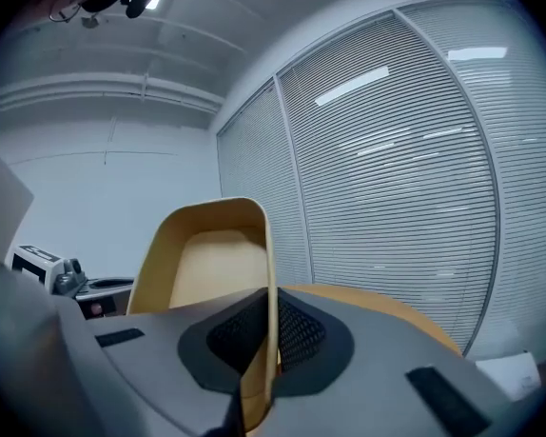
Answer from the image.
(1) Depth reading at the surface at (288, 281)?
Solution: 1.020 m
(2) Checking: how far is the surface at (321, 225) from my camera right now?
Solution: 0.798 m
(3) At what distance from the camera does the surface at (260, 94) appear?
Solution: 1.007 m
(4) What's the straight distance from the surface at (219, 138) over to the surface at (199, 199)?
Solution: 0.757 m
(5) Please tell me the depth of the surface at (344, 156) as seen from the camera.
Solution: 0.656 m
